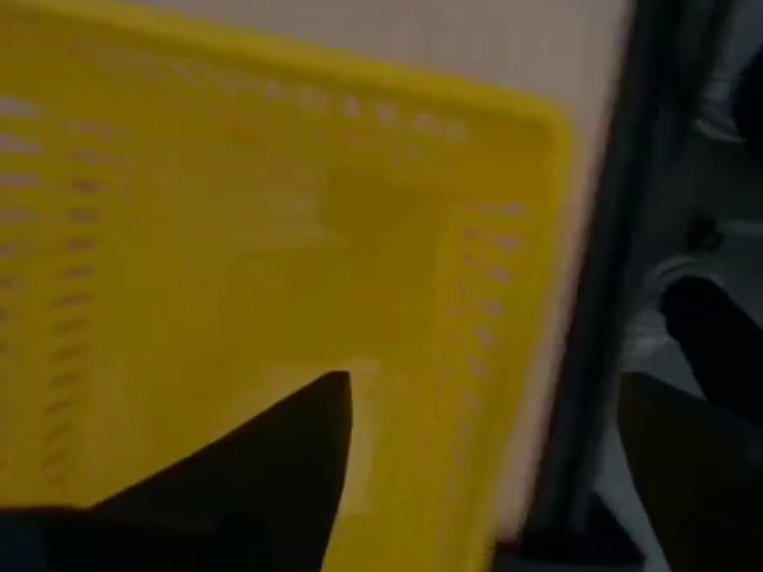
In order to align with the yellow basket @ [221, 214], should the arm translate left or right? Left
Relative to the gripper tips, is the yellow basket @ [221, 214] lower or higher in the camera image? Higher
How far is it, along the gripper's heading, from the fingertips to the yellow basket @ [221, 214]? 5.9 centimetres
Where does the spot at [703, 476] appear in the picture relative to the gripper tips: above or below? Below
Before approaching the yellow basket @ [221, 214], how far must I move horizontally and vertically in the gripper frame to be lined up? 7.0 centimetres to the left, then 2.4 centimetres up
